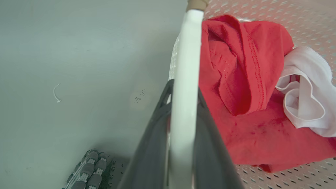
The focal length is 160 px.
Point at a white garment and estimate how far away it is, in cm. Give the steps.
Position in the image: (313, 101)
Opposite edges: (287, 116), (333, 85)
Size in pixels = √((333 - 287)² + (116 - 85)²) = 55 px
Actual size ≈ 6.0 cm
Depth = focal length · actual size / size in pixels = 160 · 6.0 / 55 = 17.5 cm
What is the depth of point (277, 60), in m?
0.186
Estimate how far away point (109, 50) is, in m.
0.348
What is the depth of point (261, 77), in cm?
17.1
